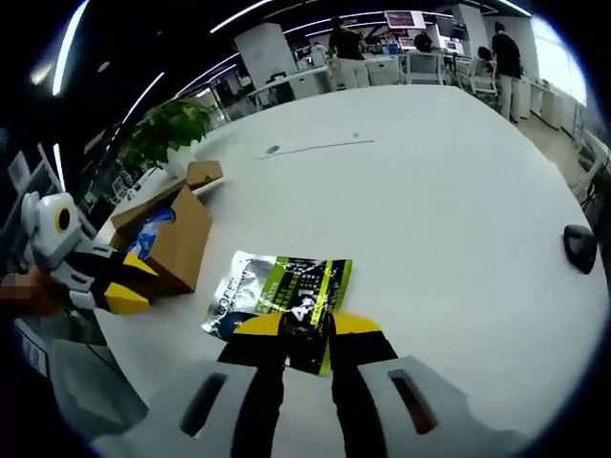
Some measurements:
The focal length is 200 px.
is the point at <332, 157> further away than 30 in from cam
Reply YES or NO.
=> NO
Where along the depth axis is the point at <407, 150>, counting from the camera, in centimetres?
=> approx. 31.7 cm
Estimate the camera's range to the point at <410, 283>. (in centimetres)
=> approx. 17.2 cm
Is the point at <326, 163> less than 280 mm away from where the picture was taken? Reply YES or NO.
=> NO
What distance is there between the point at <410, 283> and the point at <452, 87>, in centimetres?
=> approx. 96.6 cm
